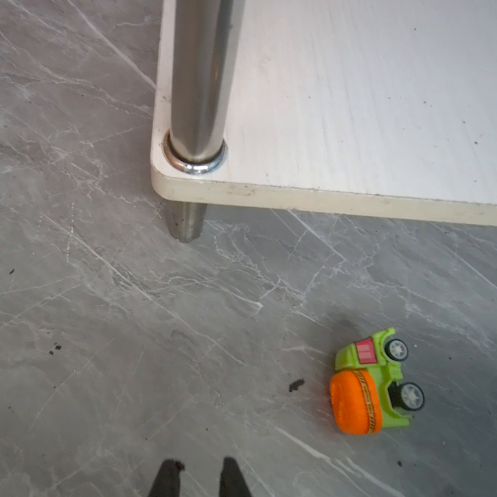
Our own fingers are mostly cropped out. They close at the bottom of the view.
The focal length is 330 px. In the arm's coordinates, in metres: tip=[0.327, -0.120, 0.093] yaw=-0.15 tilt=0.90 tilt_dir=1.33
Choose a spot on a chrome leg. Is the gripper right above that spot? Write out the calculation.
Chrome leg: pixel (183, 214)
Where the gripper would land: (176, 466)
Gap right in the image ≈ -0.001 m
Gap up in the image ≈ 0.123 m
Image right, in the arm's axes = (cos(yaw), sin(yaw)) = (cos(-0.15), sin(-0.15)) = (0.989, -0.149)
Image up, in the arm's axes = (-sin(yaw), cos(yaw)) = (0.149, 0.989)
Move = gap right × image right + gap up × image up = -0.001 × (0.989, -0.149) + 0.123 × (0.149, 0.989) = (0.017, 0.122) m
Target = tip + move = (0.327, -0.120) + (0.017, 0.122) = (0.344, 0.002) m
Distance to move = √(0.017² + 0.122²) = 0.123 m
Lined up (within 0.02 m)? 0.123 ≥ 0.02, so no
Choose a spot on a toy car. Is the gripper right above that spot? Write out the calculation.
Toy car: pixel (376, 402)
Where the gripper would land: (176, 466)
Gap right in the image ≈ 0.097 m
Gap up in the image ≈ 0.027 m
Image right, in the arm's axes = (cos(yaw), sin(yaw)) = (cos(-0.15), sin(-0.15)) = (0.989, -0.149)
Image up, in the arm's axes = (-sin(yaw), cos(yaw)) = (0.149, 0.989)
Move = gap right × image right + gap up × image up = 0.097 × (0.989, -0.149) + 0.027 × (0.149, 0.989) = (0.100, 0.012) m
Target = tip + move = (0.327, -0.120) + (0.100, 0.012) = (0.427, -0.108) m
Distance to move = √(0.100² + 0.012²) = 0.101 m
Lined up (within 0.02 m)? 0.101 ≥ 0.02, so no
